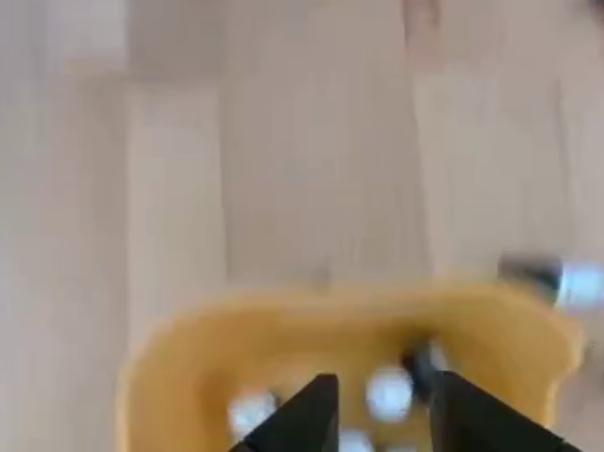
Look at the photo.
fingertip-to-orange tray located at (254, 344) lateral offset (centimetres)	left: 4.4
the orange tray located at (254, 344) forward offset from the fingertips along the tool axis (centimetres)	10.0
